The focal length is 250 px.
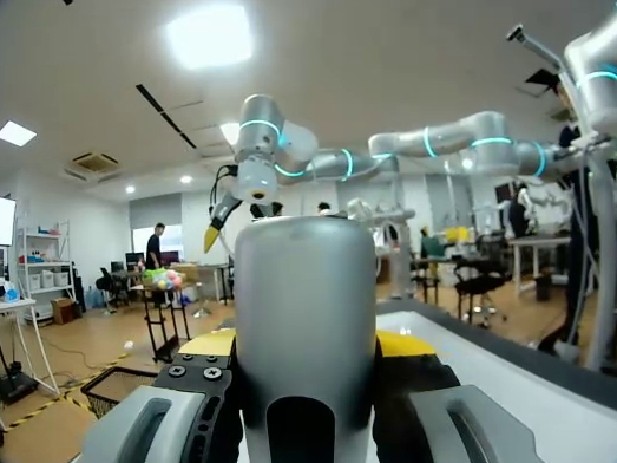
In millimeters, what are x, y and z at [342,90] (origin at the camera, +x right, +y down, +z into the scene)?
(381, -1576, 2464)

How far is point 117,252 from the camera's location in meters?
4.48

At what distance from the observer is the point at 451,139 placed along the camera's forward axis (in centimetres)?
61.5

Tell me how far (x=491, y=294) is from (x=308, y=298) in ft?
12.42

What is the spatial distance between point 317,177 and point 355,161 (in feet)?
0.47

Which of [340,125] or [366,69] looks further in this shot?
[340,125]

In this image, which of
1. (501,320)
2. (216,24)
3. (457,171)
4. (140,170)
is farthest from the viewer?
(457,171)

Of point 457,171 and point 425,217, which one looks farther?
point 425,217

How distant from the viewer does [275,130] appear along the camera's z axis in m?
0.52

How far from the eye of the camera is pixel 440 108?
2793mm

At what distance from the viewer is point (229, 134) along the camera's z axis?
3167 millimetres

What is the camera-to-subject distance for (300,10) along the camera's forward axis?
1.29 meters

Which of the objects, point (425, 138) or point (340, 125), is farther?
point (340, 125)

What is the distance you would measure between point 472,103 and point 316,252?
12.461 ft

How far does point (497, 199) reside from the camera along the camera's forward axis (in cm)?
450.7

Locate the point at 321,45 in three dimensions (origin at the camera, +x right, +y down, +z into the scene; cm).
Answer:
(10.8, -160.2, 172.3)

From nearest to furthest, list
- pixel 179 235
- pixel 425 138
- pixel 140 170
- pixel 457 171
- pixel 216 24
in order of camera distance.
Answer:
pixel 425 138 < pixel 216 24 < pixel 140 170 < pixel 457 171 < pixel 179 235

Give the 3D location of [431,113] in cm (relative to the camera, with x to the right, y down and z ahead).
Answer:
(175.0, -166.7, 297.6)

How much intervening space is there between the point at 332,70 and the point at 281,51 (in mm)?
582

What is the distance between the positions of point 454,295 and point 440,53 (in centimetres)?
300.7

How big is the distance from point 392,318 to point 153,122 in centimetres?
317.1

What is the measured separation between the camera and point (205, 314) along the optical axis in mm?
3732

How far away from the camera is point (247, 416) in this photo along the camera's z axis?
7.3cm
